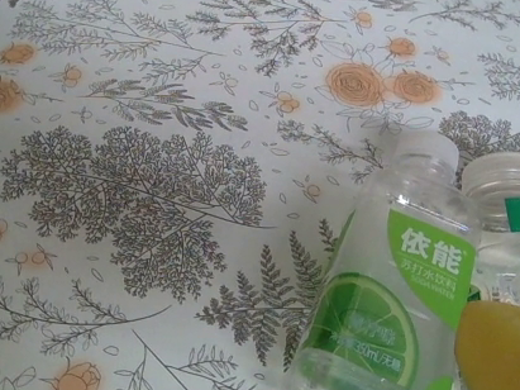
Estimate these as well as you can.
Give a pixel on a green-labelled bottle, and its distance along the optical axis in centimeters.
(381, 323), 19.3 centimetres
